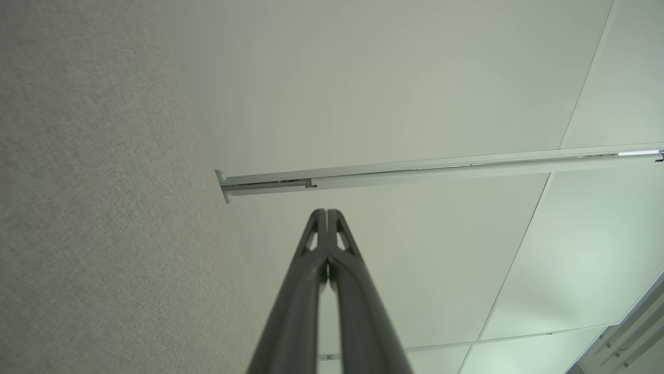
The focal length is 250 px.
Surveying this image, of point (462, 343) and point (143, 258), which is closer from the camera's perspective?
point (143, 258)

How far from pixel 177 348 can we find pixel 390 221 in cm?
72.0

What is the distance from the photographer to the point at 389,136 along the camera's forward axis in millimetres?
710

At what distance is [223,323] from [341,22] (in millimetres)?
634

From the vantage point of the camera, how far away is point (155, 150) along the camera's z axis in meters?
0.240

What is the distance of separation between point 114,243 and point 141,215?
3.7cm

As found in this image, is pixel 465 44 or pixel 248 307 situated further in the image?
pixel 465 44

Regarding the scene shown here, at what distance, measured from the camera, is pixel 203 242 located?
308 mm

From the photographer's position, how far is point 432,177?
77.2 centimetres

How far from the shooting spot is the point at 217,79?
613 mm

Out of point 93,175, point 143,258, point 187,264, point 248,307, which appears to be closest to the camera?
point 93,175

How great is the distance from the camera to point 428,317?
45.35 inches

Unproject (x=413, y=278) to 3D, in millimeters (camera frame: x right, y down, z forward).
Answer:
(319, 320, 1012)

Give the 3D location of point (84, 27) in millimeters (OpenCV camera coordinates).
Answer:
(-179, -122, 170)

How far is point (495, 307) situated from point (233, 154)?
1.241m

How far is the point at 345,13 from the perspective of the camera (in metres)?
0.559

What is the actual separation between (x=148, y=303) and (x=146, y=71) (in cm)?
21.5

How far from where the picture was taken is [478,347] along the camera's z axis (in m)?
1.287

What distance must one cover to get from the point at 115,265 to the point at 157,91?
0.180m

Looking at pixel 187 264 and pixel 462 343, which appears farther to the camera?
pixel 462 343

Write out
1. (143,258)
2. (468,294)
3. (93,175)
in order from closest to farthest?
(93,175)
(143,258)
(468,294)

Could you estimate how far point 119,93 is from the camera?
0.651ft

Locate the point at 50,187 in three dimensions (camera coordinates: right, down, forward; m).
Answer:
(-0.160, -0.006, 0.136)
